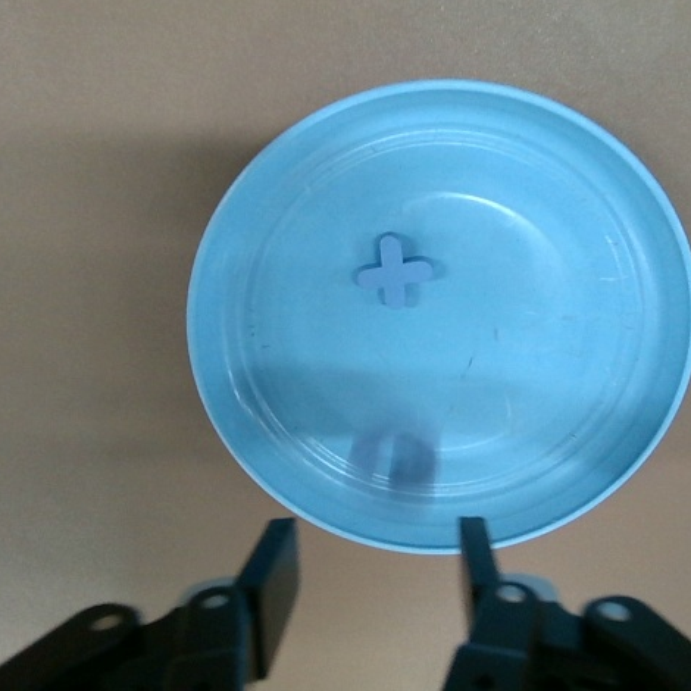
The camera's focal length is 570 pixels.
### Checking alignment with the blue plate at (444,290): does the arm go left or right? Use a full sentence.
To grasp the blue plate at (444,290), the jaws have to slide right.

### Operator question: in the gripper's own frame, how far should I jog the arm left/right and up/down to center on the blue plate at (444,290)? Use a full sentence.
Aligning the claw with the blue plate at (444,290) in the tool frame takes 24mm to the right and 72mm up.

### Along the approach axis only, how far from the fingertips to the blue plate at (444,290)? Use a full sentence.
The along-axis distance from the fingertips to the blue plate at (444,290) works out to 77mm.

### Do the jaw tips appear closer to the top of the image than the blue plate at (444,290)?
No.

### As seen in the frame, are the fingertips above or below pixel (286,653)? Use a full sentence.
The fingertips appear above pixel (286,653) in the frame.

